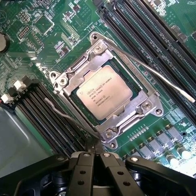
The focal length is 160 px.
The cpu near (x=107, y=92) to the green motherboard near (x=52, y=32), how far, in inches?
=> Close to 3.2 in.
Estimate the cpu near (x=107, y=92)'s real width, not how big it looks in the image. Give it in inches.
=> Approximately 1.7 in.
